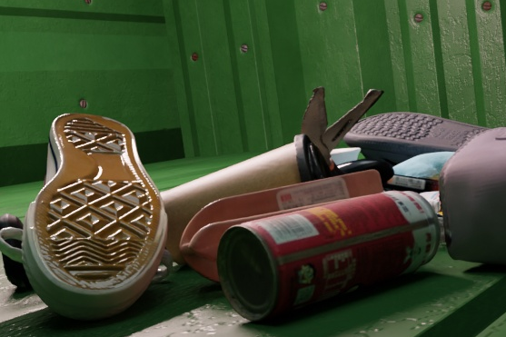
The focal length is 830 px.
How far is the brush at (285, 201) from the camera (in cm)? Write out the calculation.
Edge pixels: (194, 270), (376, 170)
Physical size across the view ≈ 14.1 cm
Size in pixels = √((376 − 194)² + (270 − 170)²) = 208 px
Distance from the camera = focal length × physical size / size in pixels = 830 × 14.1 / 208 = 56.3 cm
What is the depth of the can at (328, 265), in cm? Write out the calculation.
Edge pixels: (218, 281), (441, 226)
Physical size across the view ≈ 13.4 cm
Size in pixels = √((441 − 218)² + (281 − 226)²) = 230 px
Distance from the camera = focal length × physical size / size in pixels = 830 × 13.4 / 230 = 48.4 cm
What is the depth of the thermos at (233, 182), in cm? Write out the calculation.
Edge pixels: (166, 240), (316, 147)
Physical size across the view ≈ 14.0 cm
Size in pixels = √((316 − 166)² + (240 − 147)²) = 176 px
Distance from the camera = focal length × physical size / size in pixels = 830 × 14.0 / 176 = 66.0 cm
